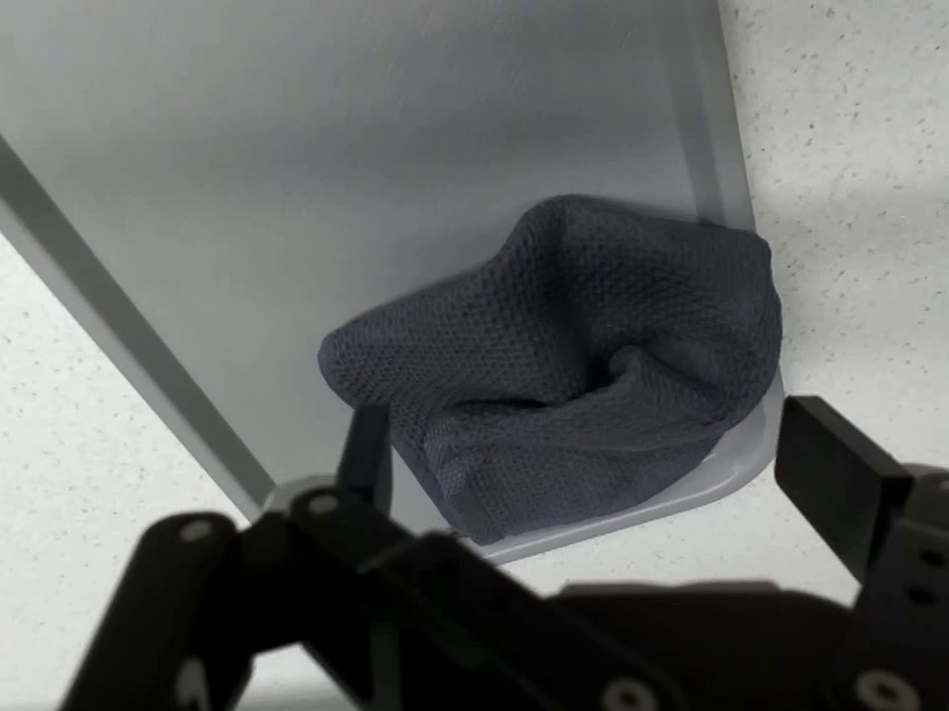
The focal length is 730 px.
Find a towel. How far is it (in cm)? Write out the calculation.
Position in the image: (561, 336)
Endpoints: (408, 466), (767, 244)
Apparent span = √((767 - 408)² + (466 - 244)²) = 422 px
True span ≈ 20.9 cm
Distance = focal length · true span / apparent span = 730 · 20.9 / 422 = 36.2 cm
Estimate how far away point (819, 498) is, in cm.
14.4
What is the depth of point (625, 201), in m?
0.32
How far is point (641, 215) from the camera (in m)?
0.33
